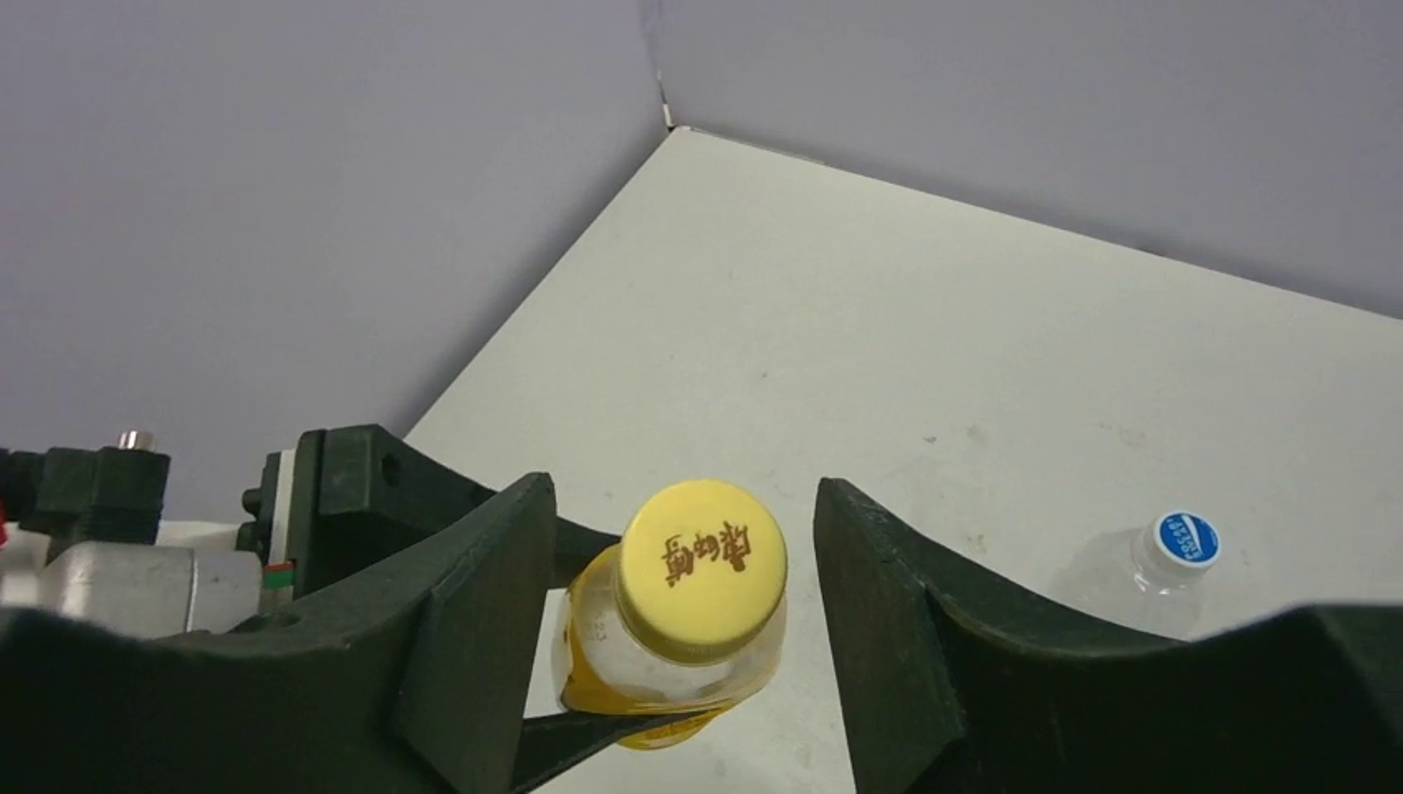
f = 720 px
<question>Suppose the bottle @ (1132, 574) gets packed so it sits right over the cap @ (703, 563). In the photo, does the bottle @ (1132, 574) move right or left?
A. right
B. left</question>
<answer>B. left</answer>
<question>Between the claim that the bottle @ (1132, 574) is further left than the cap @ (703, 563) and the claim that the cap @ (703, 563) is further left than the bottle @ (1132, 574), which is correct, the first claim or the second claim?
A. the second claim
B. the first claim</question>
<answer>A. the second claim</answer>
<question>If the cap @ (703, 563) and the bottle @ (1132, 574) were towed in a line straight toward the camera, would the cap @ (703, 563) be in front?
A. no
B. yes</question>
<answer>B. yes</answer>
